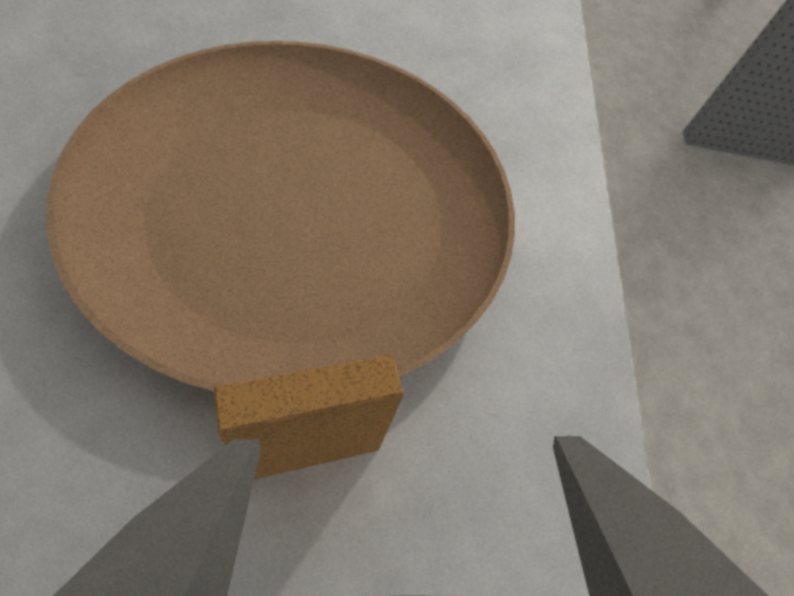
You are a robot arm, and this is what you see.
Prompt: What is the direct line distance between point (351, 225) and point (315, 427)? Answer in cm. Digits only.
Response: 14.6

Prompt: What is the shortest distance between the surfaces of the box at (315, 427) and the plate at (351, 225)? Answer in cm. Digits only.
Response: 0.6

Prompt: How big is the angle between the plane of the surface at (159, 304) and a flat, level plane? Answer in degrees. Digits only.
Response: 24

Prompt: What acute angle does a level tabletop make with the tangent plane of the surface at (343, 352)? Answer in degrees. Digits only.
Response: 24

